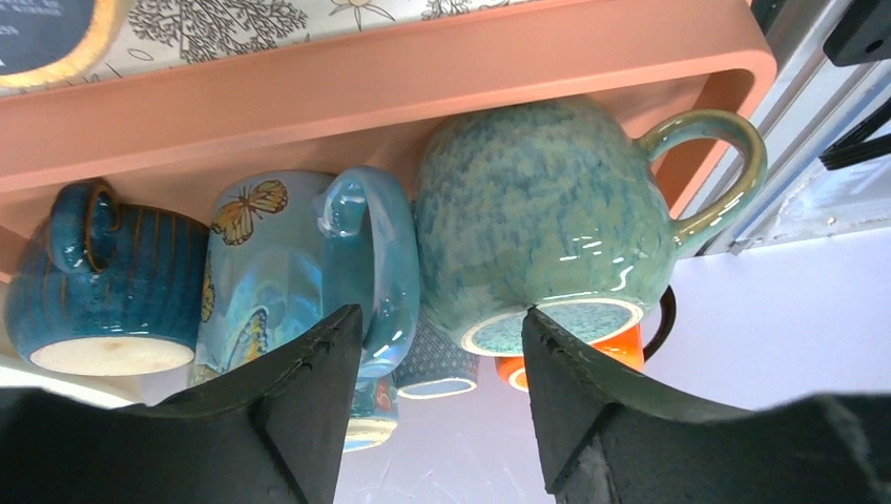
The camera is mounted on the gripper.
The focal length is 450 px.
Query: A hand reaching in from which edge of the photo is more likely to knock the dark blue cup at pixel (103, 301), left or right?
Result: Left
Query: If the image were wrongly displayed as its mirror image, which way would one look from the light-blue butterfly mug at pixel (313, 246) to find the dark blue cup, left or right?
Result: Right
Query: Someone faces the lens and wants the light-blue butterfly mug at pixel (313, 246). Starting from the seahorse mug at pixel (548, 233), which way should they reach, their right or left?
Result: Right
